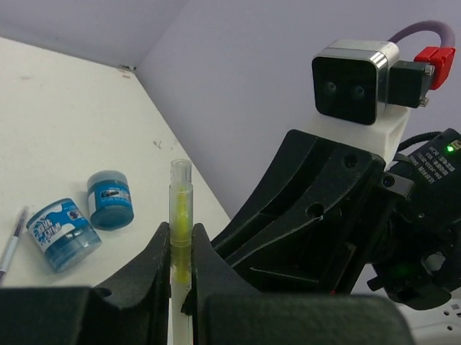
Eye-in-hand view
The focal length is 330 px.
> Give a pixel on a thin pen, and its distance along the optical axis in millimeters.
(9, 256), 376mm
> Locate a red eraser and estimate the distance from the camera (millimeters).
I can't spot any red eraser.
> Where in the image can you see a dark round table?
I'd need a view that shows the dark round table, and this one doesn't.
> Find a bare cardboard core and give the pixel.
I can't see the bare cardboard core here.
